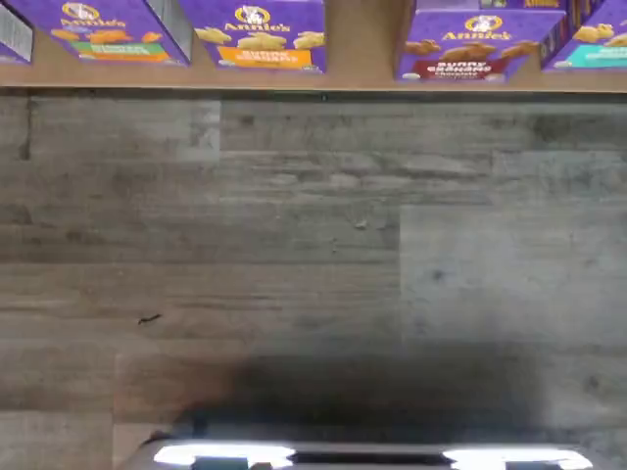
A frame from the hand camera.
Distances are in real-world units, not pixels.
pixel column 607, row 53 to pixel column 259, row 36 dist:
0.401m
pixel column 114, row 436 to pixel column 347, row 157 dist:
0.491m
pixel column 28, row 169 to pixel column 169, row 132 dist:
0.201m
camera-to-pixel column 607, row 53 distance:
0.686m
camera range to pixel column 114, row 436:
0.799m
lens-to-pixel column 259, row 36 distance:
0.629m
